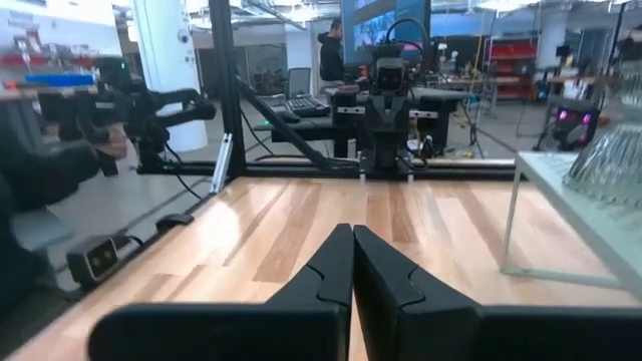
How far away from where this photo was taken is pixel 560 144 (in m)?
3.581

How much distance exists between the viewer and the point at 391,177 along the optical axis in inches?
29.13

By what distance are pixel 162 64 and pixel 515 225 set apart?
11.486 feet

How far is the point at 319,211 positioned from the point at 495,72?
437.2 centimetres

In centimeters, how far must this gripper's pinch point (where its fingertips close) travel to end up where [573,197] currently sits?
21.3

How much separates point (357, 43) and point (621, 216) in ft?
4.202

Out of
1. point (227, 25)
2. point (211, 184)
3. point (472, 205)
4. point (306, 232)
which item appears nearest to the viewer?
point (306, 232)

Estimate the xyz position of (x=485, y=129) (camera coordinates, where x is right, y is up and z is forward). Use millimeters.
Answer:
(2090, 679, 4184)

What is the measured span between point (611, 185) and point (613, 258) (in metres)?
0.097

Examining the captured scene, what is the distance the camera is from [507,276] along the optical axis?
0.394 meters

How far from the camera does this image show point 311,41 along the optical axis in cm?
404.1

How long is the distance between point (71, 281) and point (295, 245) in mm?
287

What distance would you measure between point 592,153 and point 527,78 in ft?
15.284

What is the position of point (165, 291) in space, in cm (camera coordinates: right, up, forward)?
(-18.8, -12.9, 38.6)

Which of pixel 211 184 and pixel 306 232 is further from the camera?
pixel 211 184

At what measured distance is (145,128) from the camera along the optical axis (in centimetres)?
76.7

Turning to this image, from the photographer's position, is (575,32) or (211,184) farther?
(575,32)

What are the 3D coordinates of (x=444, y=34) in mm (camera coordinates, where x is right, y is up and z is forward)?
(1535, 1860, 4077)

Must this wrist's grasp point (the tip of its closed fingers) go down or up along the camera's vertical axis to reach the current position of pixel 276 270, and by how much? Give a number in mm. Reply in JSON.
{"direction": "down", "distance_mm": 95}

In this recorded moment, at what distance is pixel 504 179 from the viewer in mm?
718

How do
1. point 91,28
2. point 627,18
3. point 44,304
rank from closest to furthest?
point 44,304 → point 91,28 → point 627,18

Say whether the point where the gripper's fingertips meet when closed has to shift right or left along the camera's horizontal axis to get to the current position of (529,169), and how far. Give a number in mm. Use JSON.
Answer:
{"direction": "right", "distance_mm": 193}

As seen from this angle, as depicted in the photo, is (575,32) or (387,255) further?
(575,32)

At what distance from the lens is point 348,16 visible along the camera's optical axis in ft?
4.450

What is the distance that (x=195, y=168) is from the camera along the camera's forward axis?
2.680ft

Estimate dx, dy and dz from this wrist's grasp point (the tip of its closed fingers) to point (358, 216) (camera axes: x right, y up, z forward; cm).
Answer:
(5.2, -4.0, 46.2)

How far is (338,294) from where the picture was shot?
0.062 m
